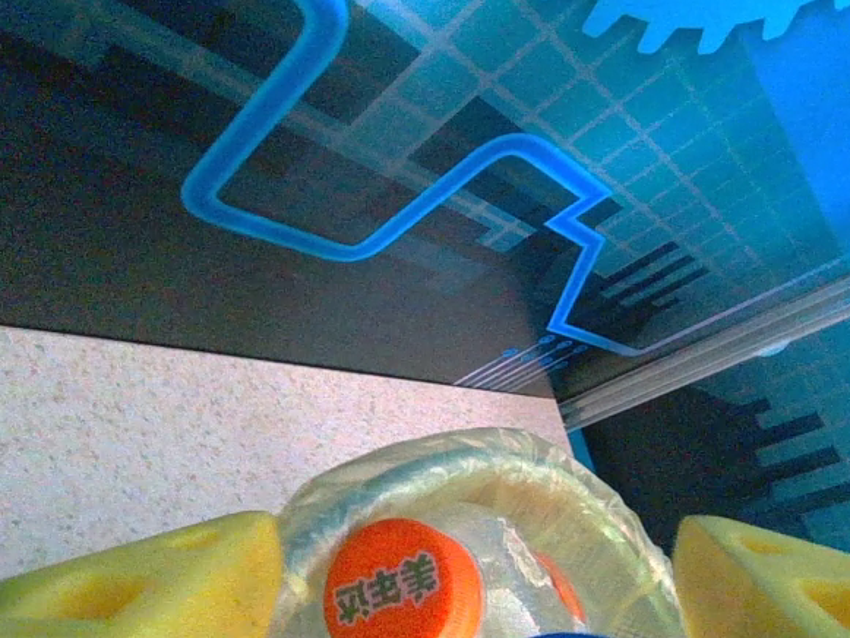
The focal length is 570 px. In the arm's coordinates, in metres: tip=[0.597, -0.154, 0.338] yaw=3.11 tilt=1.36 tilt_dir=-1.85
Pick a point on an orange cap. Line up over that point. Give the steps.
Orange cap: pixel (403, 615)
Where the gripper would land: (312, 602)
Error right in the picture ≈ 0.012 m
Error up in the picture ≈ -0.003 m
Picture right, in the arm's axes = (cos(yaw), sin(yaw)) = (cos(3.11), sin(3.11)) = (-1.000, 0.032)
Picture up, in the arm's axes = (-sin(yaw), cos(yaw)) = (-0.032, -1.000)
Move = error right × picture right + error up × picture up = 0.012 × (-1.000, 0.032) + (-0.003) × (-0.032, -1.000) = (-0.012, 0.003) m
Target = tip + move = (0.597, -0.154) + (-0.012, 0.003) = (0.585, -0.151) m
Distance to move = √((-0.012)² + 0.003²) = 0.012 m
Lined up already (within 0.02 m)? 0.012 < 0.02, so yes
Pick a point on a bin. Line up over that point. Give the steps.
Bin: pixel (439, 467)
Where the gripper would land: (312, 602)
Error right in the picture ≈ 0.030 m
Error up in the picture ≈ 0.043 m
Picture right, in the arm's axes = (cos(yaw), sin(yaw)) = (cos(3.11), sin(3.11)) = (-1.000, 0.032)
Picture up, in the arm's axes = (-sin(yaw), cos(yaw)) = (-0.032, -1.000)
Move = error right × picture right + error up × picture up = 0.030 × (-1.000, 0.032) + 0.043 × (-0.032, -1.000) = (-0.031, -0.042) m
Target = tip + move = (0.597, -0.154) + (-0.031, -0.042) = (0.566, -0.196) m
Distance to move = √((-0.031)² + (-0.042)²) = 0.052 m
Lined up already (within 0.02 m)? 0.052 ≥ 0.02, so no
